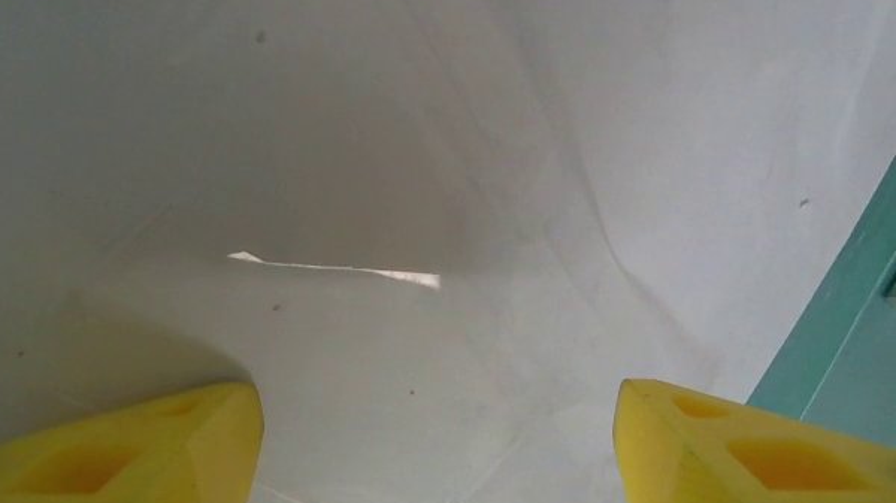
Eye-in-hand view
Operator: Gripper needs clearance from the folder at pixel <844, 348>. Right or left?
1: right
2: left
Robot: 2
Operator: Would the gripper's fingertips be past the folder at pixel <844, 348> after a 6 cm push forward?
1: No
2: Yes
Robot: 1
